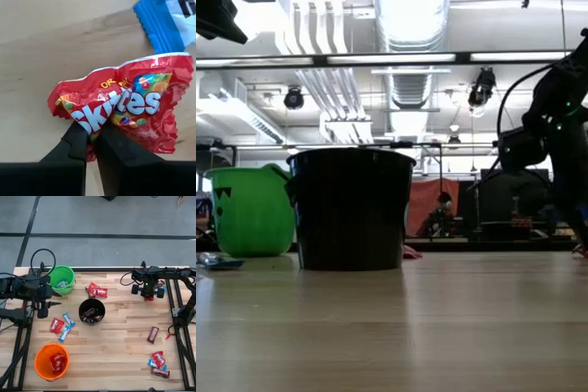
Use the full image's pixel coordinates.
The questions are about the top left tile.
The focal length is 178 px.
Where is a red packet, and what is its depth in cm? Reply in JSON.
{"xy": [88, 121], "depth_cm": 8.5}
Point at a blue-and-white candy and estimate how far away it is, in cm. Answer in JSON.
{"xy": [177, 22], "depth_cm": 8.1}
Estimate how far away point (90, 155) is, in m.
0.093
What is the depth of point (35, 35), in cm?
8.6
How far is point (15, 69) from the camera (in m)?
0.091
